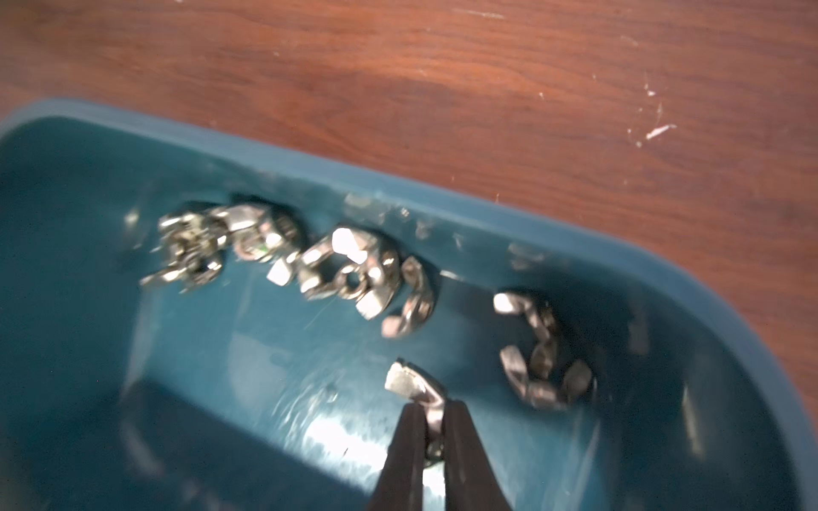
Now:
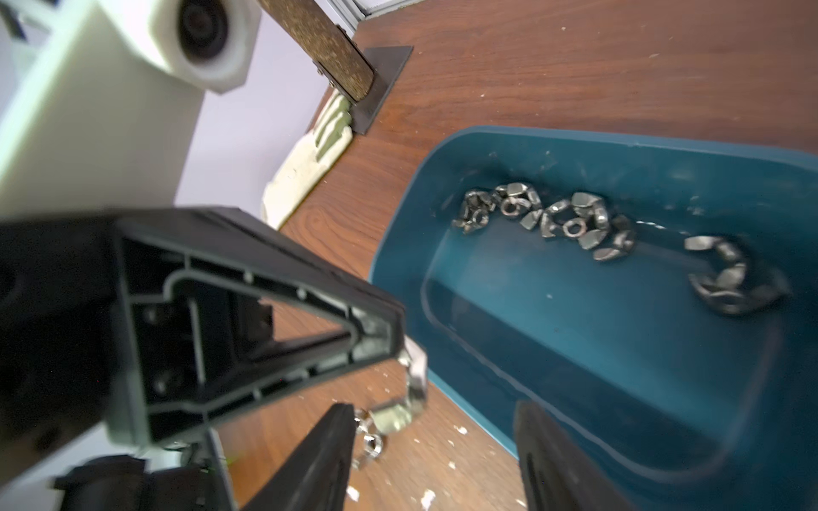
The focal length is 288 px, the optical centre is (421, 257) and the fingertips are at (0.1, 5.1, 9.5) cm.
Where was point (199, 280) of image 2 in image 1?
out of view
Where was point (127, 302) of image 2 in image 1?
out of view
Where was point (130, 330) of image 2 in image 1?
out of view
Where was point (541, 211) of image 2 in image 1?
[295, 255]
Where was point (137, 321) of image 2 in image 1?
out of view
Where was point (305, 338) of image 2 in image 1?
out of view
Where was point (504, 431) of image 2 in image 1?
out of view
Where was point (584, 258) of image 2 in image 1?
[369, 330]
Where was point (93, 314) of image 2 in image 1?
out of view
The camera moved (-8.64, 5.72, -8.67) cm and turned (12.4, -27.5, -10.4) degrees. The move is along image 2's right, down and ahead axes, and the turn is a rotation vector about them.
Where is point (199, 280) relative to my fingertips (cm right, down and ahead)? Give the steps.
In image 1: out of view, so can't triangulate
Depth ~ 9.0 cm
Right of the camera = (x - centre x) * depth / focal length = (199 - 421) * 9.0 / 288 = -6.9 cm
Down from the camera = (y - centre y) * depth / focal length = (280 - 257) * 9.0 / 288 = 0.7 cm
From the fingertips = (right, down, depth) - fingertips = (-6.9, 0.7, 9.0) - (0.1, 5.1, 9.5) = (-7.0, -4.4, -0.5) cm
Between the fingers? no
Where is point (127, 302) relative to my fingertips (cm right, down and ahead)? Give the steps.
In image 1: out of view, so can't triangulate
Depth ~ 8.0 cm
Right of the camera = (x - centre x) * depth / focal length = (127 - 421) * 8.0 / 288 = -8.2 cm
Down from the camera = (y - centre y) * depth / focal length = (302 - 257) * 8.0 / 288 = 1.2 cm
From the fingertips = (right, down, depth) - fingertips = (-8.2, 1.2, 8.0) - (0.1, 5.1, 9.5) = (-8.3, -3.9, -1.5) cm
Between the fingers? no
